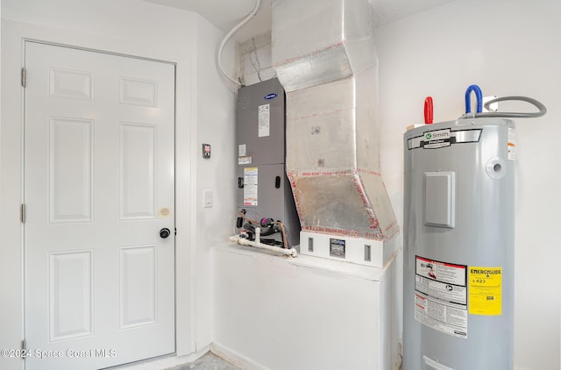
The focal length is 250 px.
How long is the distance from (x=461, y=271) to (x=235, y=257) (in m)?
1.33

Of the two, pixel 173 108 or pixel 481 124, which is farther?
pixel 173 108

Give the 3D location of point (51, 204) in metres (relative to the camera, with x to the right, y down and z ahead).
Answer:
(-1.41, 0.12, 1.52)

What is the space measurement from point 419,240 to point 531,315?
97 cm

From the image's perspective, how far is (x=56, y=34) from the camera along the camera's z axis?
1501 mm

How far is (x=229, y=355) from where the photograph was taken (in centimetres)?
182

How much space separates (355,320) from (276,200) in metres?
0.87

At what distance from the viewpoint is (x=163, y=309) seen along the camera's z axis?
1775 mm

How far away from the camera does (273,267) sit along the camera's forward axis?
62.8 inches

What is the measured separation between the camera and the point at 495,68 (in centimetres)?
150

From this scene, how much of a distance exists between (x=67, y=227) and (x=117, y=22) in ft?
4.52

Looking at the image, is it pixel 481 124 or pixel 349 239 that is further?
pixel 349 239

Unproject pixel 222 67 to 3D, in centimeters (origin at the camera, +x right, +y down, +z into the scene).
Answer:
(-48, -96, 203)

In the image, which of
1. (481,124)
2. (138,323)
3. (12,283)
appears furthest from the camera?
(138,323)

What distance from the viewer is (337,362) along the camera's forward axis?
1.34 meters

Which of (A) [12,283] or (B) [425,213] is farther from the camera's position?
(A) [12,283]

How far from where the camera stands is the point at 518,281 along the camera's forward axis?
4.80 feet

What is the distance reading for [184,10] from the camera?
182 centimetres

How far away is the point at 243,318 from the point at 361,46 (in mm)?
1939

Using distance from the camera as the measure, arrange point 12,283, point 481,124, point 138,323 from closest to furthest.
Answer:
point 481,124
point 12,283
point 138,323

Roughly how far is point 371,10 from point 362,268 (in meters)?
1.69

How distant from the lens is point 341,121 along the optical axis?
139cm

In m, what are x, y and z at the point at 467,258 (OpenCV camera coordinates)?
(0.78, 0.30, 1.03)
